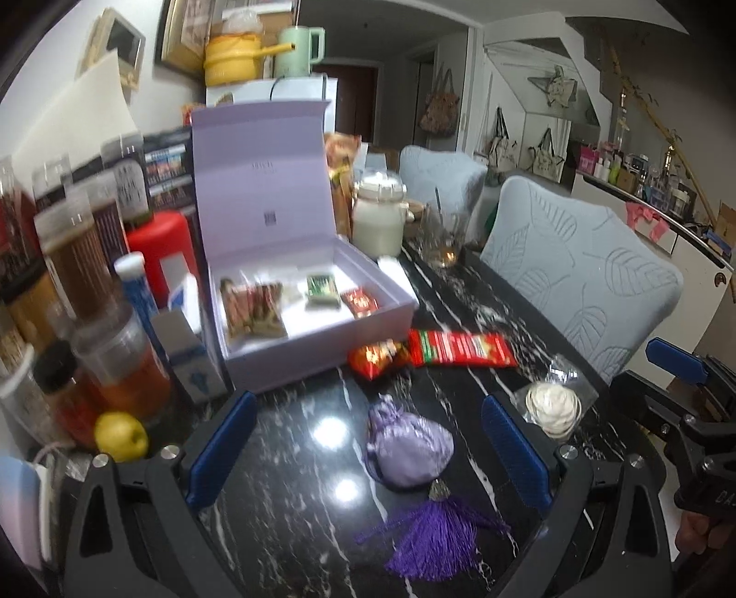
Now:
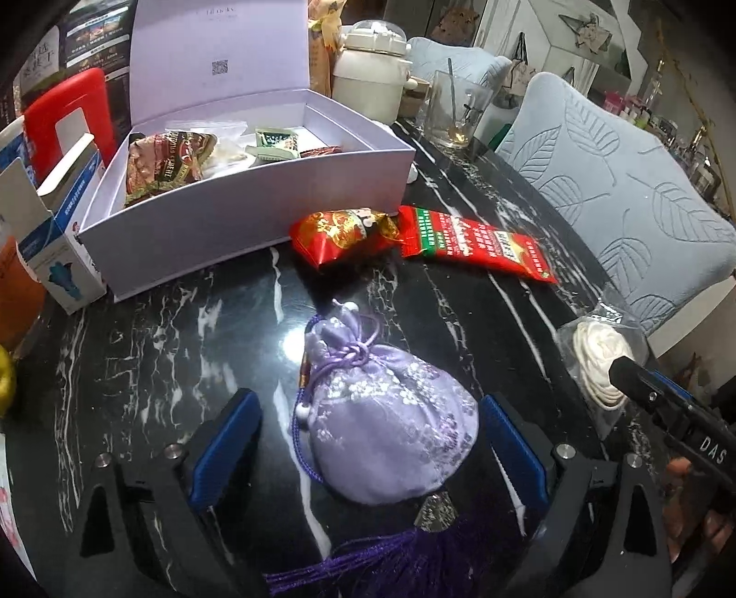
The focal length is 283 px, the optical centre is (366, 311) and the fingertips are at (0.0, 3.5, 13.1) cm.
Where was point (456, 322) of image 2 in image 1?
[446, 400]
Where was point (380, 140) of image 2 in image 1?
[393, 289]
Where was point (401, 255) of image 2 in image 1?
[413, 366]
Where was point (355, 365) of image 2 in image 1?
[395, 422]
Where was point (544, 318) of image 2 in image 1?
[506, 389]
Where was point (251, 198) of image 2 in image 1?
[327, 342]
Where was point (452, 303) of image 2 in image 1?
[443, 389]
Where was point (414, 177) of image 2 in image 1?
[418, 306]
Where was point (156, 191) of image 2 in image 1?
[251, 325]
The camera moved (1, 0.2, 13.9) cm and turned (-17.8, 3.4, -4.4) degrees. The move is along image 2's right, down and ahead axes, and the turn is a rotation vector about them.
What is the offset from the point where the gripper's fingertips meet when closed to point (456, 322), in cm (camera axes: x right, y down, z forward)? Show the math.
In image 1: (446, 400)
Lens distortion: too large to triangulate
Depth by eye: about 16.5 cm
Right of the camera: about 5.5 cm
Down from the camera: about 0.7 cm
From the fingertips = (right, down, depth) - fingertips = (5.5, 0.7, 16.5) - (0.0, 3.5, 13.1) = (5.5, -2.8, 3.4) cm
Between the fingers? no
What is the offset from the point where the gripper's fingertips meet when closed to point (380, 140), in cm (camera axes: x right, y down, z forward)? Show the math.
In image 1: (393, 289)
Lens distortion: too large to triangulate
Depth by eye: about 20.0 cm
Right of the camera: about 1.2 cm
Down from the camera: about -13.9 cm
From the fingertips = (right, down, depth) - fingertips = (1.2, -13.9, 20.0) - (0.0, 3.5, 13.1) = (1.2, -17.4, 6.9) cm
Between the fingers? no
